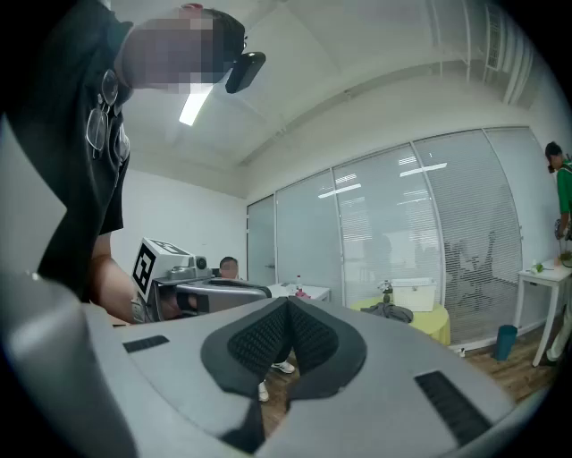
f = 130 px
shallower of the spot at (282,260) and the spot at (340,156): the spot at (340,156)
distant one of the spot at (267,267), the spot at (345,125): the spot at (267,267)
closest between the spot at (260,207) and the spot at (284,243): the spot at (284,243)
